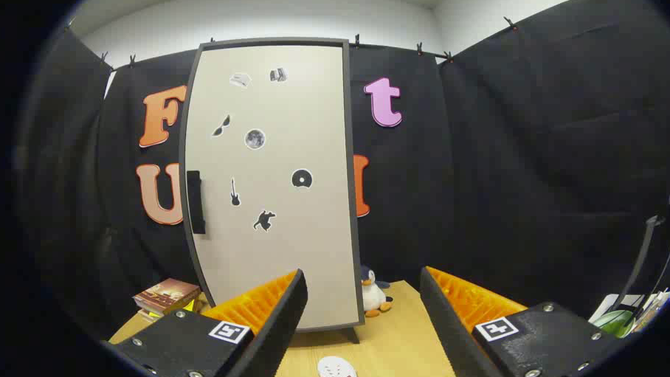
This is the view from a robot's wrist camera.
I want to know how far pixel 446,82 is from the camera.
Its depth is about 110.6 cm.
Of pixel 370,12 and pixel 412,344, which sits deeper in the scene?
The more distant is pixel 370,12.
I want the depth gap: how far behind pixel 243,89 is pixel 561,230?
11.5 cm, approximately.
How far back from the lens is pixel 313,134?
Roughly 48.9 cm.
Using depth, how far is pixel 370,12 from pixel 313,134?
They're about 153.2 cm apart.
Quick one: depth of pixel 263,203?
It's 47.8 cm away.
